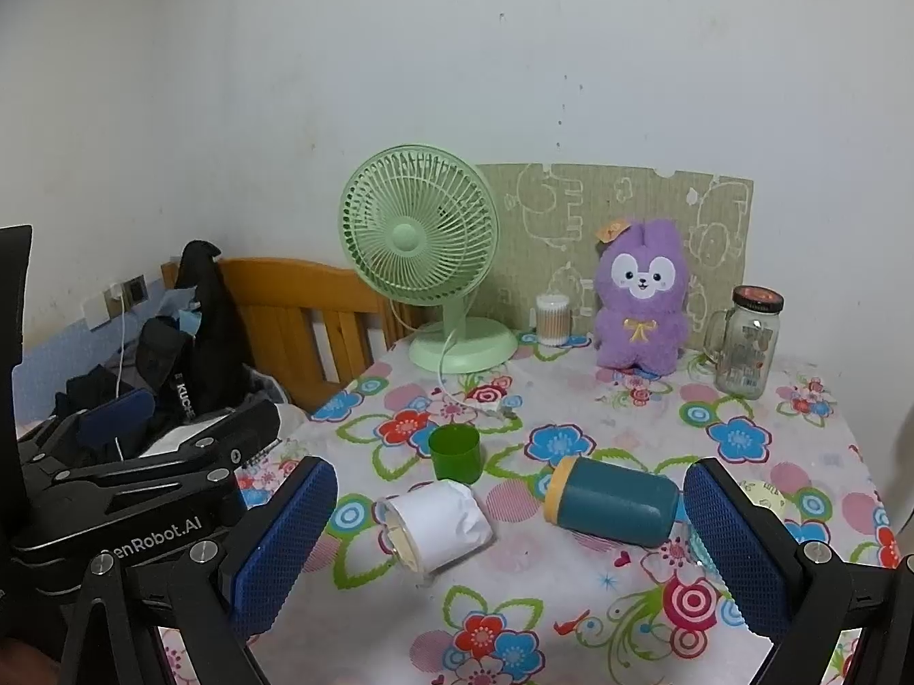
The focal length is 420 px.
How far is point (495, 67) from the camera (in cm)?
56.7
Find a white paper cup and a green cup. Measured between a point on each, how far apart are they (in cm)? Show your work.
White paper cup: pixel (438, 523), depth ≈ 29.2 cm
Green cup: pixel (453, 446), depth ≈ 42.5 cm
Offset across the image ≈ 2.9 cm
Depth offset = 42.5 - 29.2 = 13.3 cm
Straight-line distance = √(offset across the image² + depth offset²) = √(2.9² + 13.3²) = 13.6 cm
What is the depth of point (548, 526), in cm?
35.6
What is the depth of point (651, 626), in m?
0.252
